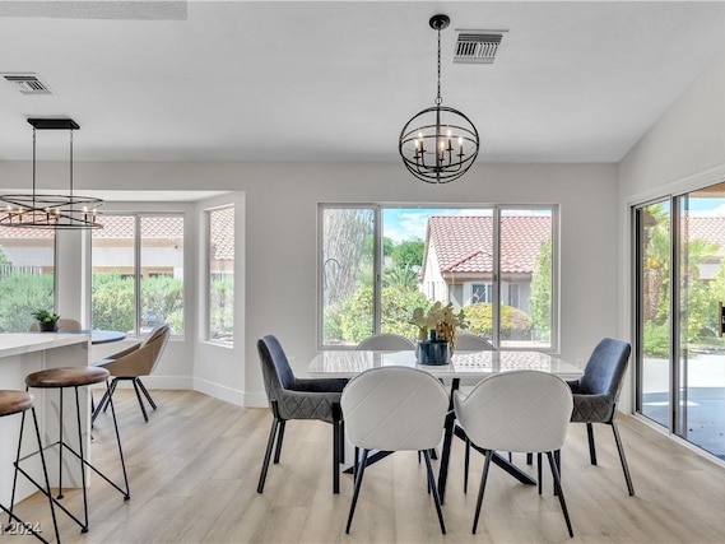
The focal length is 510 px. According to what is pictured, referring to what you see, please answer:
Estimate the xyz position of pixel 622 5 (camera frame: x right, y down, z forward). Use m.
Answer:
(1.52, -1.56, 2.92)

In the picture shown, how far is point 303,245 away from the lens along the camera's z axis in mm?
4929

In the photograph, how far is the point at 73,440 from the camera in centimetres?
303

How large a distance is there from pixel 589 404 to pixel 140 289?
4811mm

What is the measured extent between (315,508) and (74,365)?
1647mm

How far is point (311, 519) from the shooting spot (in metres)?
2.61

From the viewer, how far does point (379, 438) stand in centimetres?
249

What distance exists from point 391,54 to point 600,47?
1374 millimetres

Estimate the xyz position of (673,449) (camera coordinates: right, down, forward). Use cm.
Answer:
(231, 131, 368)

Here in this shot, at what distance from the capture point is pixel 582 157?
4.75 metres

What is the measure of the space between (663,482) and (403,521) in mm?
1717

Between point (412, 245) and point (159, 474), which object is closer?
point (159, 474)

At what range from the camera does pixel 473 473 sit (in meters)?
3.22

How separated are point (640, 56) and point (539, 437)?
2.66m

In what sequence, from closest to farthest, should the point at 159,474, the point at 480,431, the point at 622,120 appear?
the point at 480,431 → the point at 159,474 → the point at 622,120

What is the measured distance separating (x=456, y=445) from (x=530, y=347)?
5.12ft

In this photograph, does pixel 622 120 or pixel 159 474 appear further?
pixel 622 120

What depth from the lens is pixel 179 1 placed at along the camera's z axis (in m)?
2.92

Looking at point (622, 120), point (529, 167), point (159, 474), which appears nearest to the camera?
point (159, 474)

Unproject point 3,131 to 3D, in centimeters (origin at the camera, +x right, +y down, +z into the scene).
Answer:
(-309, -121, 444)

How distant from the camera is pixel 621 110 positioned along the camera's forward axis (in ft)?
13.2

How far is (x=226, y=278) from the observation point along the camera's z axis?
541 centimetres
